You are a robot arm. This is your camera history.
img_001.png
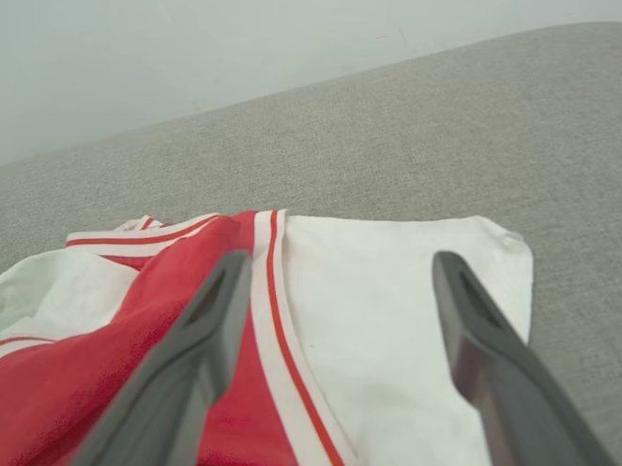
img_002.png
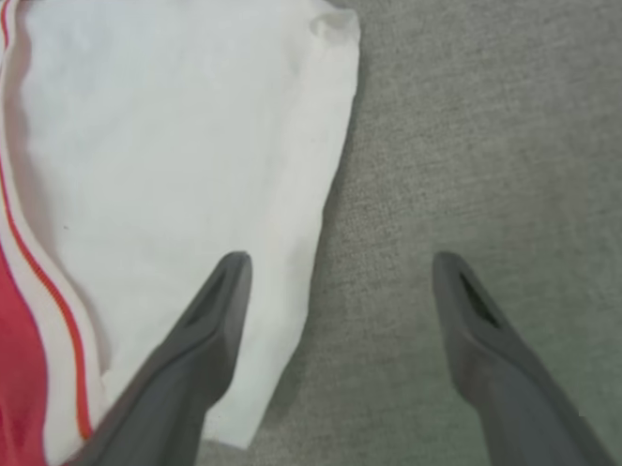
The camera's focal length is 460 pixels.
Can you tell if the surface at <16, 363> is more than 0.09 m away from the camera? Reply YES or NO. YES
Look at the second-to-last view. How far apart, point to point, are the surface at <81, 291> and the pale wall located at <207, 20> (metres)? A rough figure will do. 0.40 m
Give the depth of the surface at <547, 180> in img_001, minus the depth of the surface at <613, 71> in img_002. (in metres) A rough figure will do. 0.12 m
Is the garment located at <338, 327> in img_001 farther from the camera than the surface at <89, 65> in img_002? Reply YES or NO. YES
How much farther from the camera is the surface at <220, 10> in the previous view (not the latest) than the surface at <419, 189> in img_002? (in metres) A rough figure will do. 0.39 m
